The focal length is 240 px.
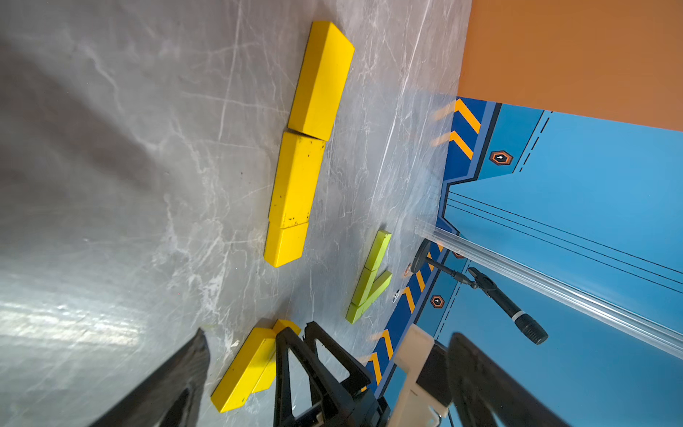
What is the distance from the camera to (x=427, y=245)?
789 mm

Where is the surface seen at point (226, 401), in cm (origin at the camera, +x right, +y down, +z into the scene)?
(-9.0, 13.7, 19.0)

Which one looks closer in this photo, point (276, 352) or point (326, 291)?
point (276, 352)

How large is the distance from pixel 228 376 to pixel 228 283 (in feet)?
0.279

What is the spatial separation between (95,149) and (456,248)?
995 millimetres

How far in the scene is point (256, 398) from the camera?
261 millimetres

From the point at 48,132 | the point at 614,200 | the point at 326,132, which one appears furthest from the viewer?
the point at 614,200

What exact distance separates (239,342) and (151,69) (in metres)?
0.187

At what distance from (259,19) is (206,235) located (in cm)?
10.9

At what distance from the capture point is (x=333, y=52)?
147 millimetres

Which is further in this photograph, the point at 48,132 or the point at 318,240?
the point at 318,240

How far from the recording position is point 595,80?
0.364 meters

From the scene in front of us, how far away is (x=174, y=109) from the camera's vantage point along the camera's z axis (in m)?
0.101

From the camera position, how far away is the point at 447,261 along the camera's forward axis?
0.935 m

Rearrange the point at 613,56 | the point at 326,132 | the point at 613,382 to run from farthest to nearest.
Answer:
the point at 613,382 → the point at 613,56 → the point at 326,132

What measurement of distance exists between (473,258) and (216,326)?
0.920m

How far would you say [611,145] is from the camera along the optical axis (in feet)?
1.395

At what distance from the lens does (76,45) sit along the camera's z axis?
0.239ft

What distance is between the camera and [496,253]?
87.4 cm

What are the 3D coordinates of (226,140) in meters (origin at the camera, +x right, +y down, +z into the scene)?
(-0.061, -0.036, 0.126)

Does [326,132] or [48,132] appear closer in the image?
[48,132]

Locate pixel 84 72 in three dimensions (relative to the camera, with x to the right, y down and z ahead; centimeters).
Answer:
(-8.5, -4.4, 7.6)

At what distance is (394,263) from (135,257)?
51.0 cm
